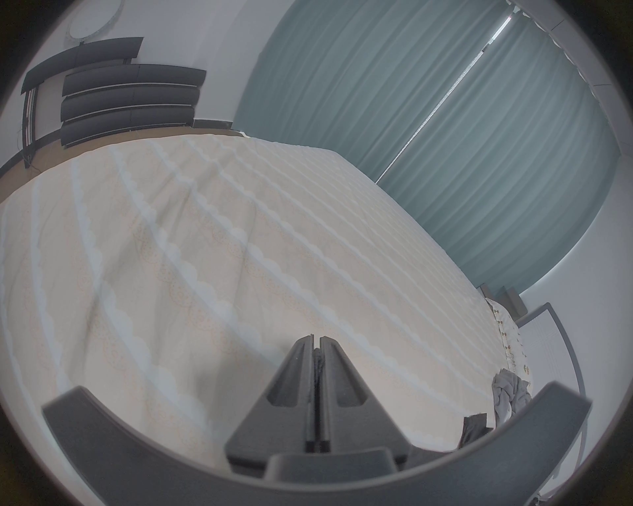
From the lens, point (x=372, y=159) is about 45.5 inches away.
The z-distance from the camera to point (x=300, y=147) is 25.2 inches.
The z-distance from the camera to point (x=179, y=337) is 4.0 inches.
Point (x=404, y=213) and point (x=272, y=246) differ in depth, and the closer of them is point (x=272, y=246).
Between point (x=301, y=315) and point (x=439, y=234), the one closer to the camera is point (x=301, y=315).
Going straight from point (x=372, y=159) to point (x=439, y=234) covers 30.8 inches.
